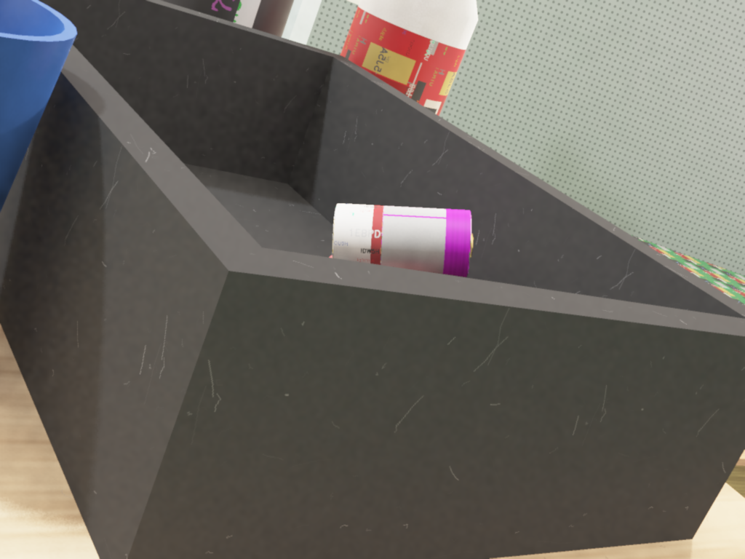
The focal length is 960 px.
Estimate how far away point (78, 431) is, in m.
0.22
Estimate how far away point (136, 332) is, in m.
0.20
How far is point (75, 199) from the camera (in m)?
0.24
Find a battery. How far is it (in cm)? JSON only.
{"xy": [404, 237], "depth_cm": 34.5}
